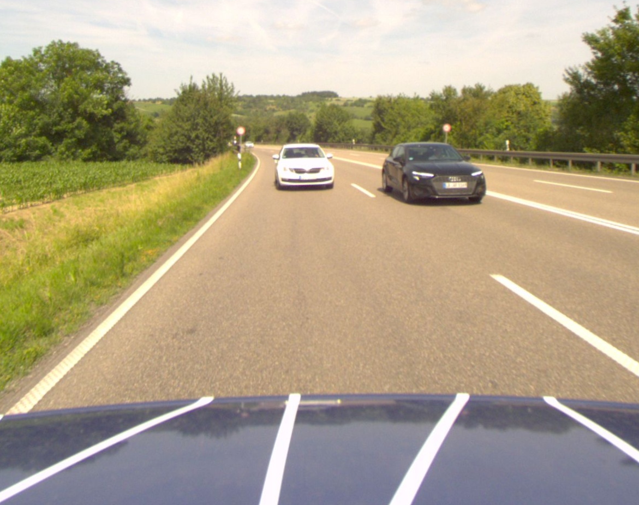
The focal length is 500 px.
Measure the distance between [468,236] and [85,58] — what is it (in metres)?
45.6

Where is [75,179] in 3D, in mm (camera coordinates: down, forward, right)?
(-3668, 24356, -12434)

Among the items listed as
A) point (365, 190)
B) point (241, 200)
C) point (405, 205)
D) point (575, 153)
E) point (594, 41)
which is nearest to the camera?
point (405, 205)

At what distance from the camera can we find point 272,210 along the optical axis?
12.0 meters

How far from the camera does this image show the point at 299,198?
14.2 metres

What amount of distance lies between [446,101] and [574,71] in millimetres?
19916

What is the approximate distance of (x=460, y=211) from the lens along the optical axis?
36.9ft

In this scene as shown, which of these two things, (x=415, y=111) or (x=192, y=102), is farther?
(x=415, y=111)

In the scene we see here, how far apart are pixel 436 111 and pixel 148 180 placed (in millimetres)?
27813

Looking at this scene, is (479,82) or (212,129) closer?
(479,82)

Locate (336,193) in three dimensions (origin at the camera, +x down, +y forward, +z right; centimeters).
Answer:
(-181, 1515, 48)

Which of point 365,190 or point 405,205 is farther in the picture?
point 365,190

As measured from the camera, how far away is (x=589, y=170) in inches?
942

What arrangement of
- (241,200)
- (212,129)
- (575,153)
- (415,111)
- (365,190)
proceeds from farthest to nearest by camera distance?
(415,111) > (212,129) > (575,153) > (365,190) > (241,200)

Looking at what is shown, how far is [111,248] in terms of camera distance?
795cm

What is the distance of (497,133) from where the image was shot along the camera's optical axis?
36816mm

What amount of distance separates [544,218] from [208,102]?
44.9 meters

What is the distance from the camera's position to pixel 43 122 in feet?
131

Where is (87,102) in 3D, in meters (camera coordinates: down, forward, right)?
(-13.15, 41.74, -20.94)

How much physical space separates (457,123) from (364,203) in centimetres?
3356

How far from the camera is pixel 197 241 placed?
28.0 ft

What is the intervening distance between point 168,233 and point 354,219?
3.84 metres

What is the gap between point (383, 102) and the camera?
62.9 m
